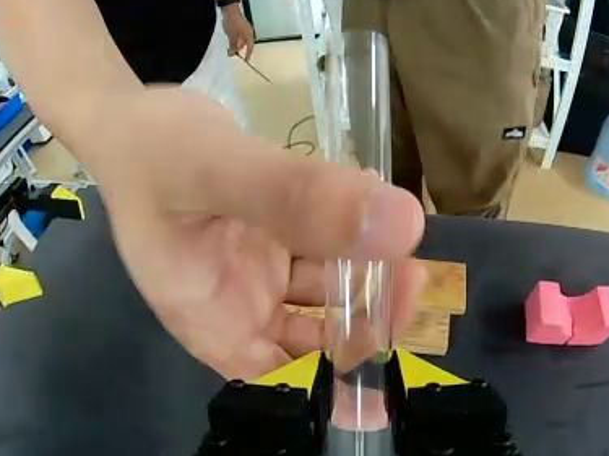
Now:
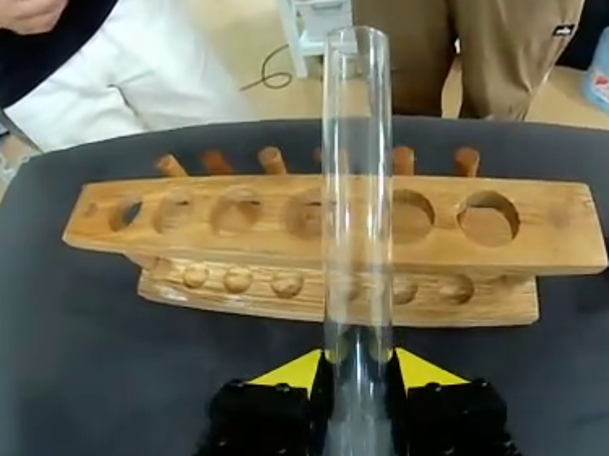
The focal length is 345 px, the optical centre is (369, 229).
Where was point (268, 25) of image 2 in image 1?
[298, 91]
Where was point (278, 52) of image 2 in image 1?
[304, 121]
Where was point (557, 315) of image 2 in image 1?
[467, 353]
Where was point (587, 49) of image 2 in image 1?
[590, 136]
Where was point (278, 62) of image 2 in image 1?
[304, 131]
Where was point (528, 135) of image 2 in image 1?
[472, 228]
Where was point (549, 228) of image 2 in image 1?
[430, 286]
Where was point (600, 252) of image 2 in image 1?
[460, 301]
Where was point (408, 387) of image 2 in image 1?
on the gripper
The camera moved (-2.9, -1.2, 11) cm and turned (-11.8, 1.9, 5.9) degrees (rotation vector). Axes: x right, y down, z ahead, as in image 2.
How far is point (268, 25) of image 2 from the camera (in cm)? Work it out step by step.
Same point in image 1: (298, 91)
Lens distortion: too large to triangulate
Estimated depth ≈ 178.4 cm
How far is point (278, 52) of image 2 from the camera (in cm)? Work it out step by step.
Same point in image 1: (304, 121)
Lens distortion: too large to triangulate
Estimated depth ≈ 160.5 cm
